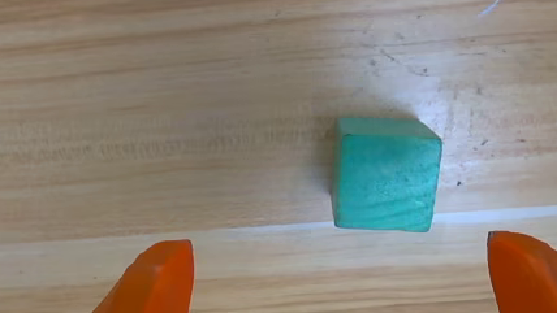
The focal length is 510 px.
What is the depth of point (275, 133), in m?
0.242
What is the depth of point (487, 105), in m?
0.238
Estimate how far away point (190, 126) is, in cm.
24.1
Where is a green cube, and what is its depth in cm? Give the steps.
Pixel: (385, 174)
Opposite edges: (383, 229), (389, 119)
Size in pixels = sqrt((389 - 383)^2 + (229 - 119)^2) = 110 px
Real size ≈ 4.9 cm
Depth = focal length * real size / size in pixels = 510 * 4.9 / 110 = 22.7 cm
